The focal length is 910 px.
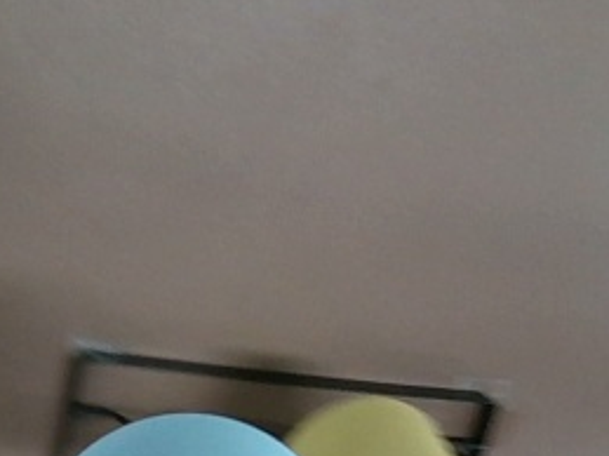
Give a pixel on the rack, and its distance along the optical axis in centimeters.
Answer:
[285, 391], 45.2 centimeters

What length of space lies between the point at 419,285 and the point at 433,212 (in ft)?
0.122

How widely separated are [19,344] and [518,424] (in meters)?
0.284

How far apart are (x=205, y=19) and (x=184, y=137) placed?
0.049 metres

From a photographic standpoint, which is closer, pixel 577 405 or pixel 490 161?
pixel 490 161

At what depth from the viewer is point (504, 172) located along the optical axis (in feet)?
1.544

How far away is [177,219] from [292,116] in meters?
0.069

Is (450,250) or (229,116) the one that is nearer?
(229,116)

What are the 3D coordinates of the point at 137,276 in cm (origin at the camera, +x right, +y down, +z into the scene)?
(-7.5, 2.2, 40.8)

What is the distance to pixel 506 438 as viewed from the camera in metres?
0.517

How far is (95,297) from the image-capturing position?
403 mm

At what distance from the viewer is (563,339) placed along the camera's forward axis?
51.4cm

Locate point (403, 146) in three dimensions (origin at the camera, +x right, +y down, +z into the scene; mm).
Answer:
(46, -37, 445)

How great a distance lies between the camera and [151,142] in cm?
39.6

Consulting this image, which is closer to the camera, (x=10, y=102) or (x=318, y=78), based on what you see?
(x=10, y=102)

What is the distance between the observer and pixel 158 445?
17.8 centimetres

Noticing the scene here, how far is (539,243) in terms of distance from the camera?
1.609 ft

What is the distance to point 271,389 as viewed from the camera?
0.449 m
